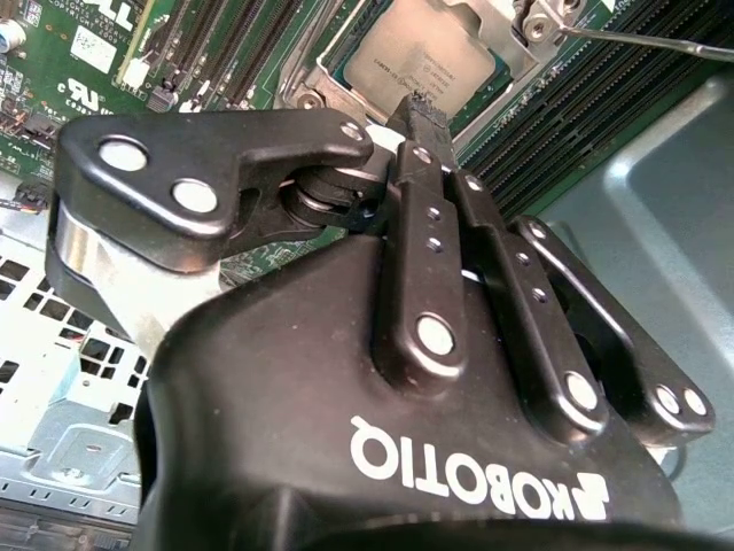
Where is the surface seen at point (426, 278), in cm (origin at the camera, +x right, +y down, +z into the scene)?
(1.1, 0.2, 8.5)

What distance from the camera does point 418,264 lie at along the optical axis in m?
0.087

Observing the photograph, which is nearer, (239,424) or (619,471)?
(239,424)

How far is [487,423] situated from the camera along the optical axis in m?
0.077

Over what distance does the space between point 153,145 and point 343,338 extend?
4.9cm

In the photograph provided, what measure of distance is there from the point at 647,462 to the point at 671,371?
3.0 centimetres

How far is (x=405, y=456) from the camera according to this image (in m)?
0.066

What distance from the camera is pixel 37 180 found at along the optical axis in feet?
0.578

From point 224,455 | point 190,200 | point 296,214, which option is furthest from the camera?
point 296,214

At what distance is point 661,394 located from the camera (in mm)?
99

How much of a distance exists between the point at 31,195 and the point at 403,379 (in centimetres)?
18.2

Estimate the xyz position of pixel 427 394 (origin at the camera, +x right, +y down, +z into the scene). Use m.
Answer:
(0.010, 0.021, 0.075)

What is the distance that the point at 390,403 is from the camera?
0.071 meters

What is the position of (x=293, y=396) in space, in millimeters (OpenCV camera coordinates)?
(-10, 18, 64)

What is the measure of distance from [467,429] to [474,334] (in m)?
0.022

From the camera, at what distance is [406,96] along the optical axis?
0.566 ft

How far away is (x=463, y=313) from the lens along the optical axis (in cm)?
8.3

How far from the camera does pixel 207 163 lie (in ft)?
0.281

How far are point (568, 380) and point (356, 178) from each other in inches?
2.79

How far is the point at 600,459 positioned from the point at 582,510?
0.040 feet

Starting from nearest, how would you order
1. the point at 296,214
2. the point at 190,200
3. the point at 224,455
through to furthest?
the point at 224,455 < the point at 190,200 < the point at 296,214

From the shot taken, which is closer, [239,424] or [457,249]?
[239,424]
